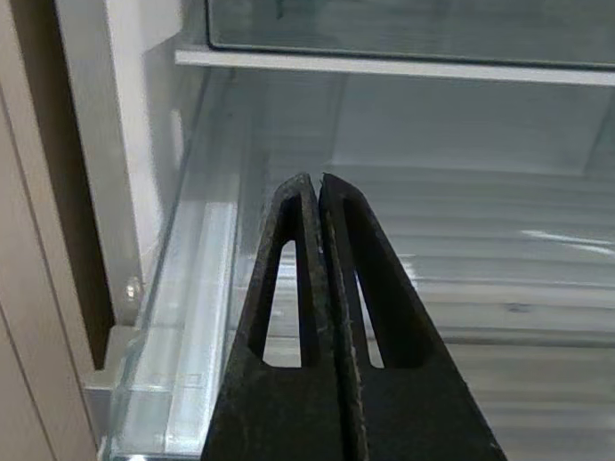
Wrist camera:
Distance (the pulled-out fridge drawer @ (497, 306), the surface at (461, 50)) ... 199 mm
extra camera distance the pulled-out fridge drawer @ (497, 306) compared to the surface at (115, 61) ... 127 mm
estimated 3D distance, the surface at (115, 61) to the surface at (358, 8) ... 140 mm
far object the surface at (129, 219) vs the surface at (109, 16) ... the surface at (129, 219)
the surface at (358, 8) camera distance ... 319 mm
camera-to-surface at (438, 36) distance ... 330 mm
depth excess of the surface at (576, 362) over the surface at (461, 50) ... 75 mm
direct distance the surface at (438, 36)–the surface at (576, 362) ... 245 mm
